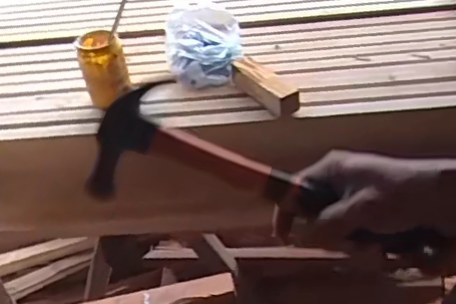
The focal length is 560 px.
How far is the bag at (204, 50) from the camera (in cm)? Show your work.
Opposite edges: (204, 2), (204, 88)
Real size ≈ 19.3 cm
Size in pixels = 88 - 2 = 86 px
Depth = focal length * real size / size in pixels = 560 * 19.3 / 86 = 125.7 cm
